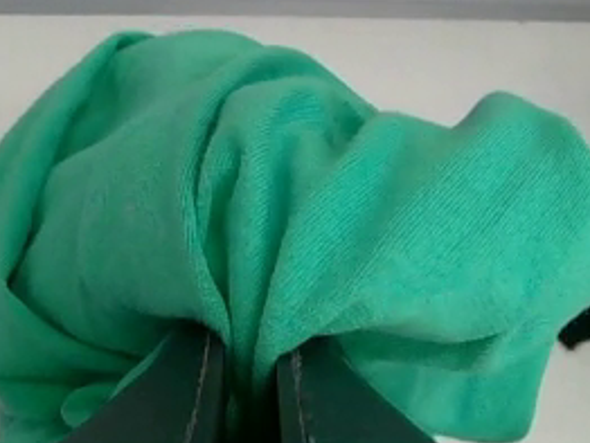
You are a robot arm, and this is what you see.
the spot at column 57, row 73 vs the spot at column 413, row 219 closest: the spot at column 413, row 219
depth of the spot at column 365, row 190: 0.125 m
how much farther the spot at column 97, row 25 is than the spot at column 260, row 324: 0.625 m
